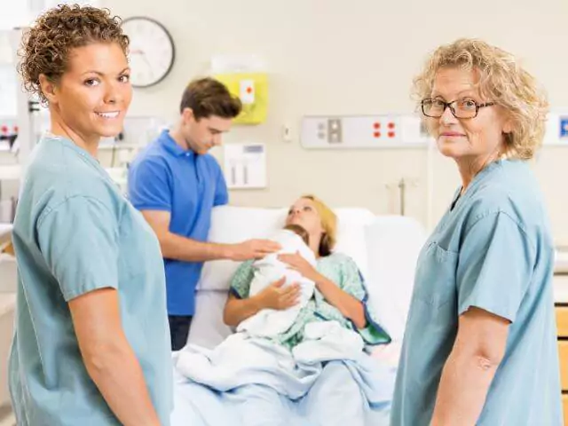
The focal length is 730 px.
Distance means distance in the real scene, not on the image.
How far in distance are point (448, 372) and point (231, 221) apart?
1810 millimetres

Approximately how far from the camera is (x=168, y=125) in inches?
130

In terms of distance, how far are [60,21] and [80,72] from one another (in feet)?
0.30

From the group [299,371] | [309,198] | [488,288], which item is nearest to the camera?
[488,288]

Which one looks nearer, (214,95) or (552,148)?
(214,95)

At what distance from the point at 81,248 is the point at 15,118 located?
246cm

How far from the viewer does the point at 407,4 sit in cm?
320

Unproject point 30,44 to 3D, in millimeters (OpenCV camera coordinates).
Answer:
(-429, -285, 1229)

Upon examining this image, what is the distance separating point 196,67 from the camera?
3.27 m

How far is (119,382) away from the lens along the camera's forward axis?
1.16 metres

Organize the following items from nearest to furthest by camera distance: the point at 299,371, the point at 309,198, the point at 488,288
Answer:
the point at 488,288 < the point at 299,371 < the point at 309,198

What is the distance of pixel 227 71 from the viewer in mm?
3184

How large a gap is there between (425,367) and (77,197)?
0.68 meters

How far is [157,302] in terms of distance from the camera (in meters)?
1.29

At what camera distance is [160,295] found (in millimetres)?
1289

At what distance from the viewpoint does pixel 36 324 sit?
46.8 inches

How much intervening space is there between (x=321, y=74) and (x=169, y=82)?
69 cm

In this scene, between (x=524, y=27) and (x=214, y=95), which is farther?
(x=524, y=27)

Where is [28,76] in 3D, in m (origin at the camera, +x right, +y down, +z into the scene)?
(-0.44, -0.24, 1.25)

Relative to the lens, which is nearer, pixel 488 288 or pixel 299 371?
pixel 488 288

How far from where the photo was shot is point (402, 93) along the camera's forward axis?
3.26 m

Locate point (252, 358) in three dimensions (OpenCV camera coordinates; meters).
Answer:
(-0.09, 0.43, 2.15)

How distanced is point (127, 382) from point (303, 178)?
2.23 m
